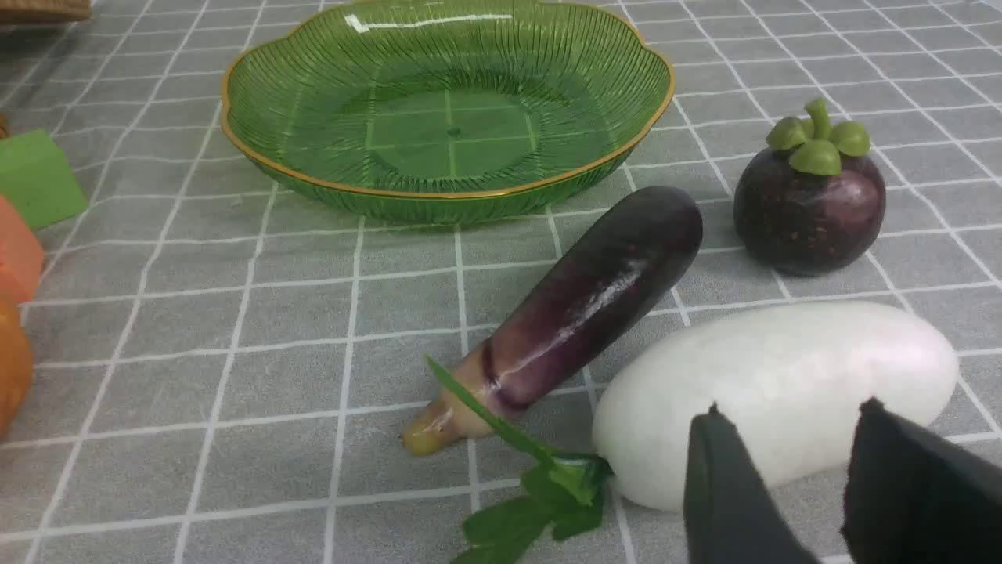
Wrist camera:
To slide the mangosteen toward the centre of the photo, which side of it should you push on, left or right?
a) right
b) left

a

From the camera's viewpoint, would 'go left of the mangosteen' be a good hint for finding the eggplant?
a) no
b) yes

b

